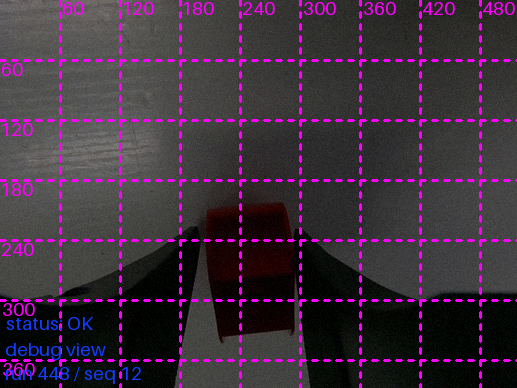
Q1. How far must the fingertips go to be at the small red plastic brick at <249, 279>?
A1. 0.037m.

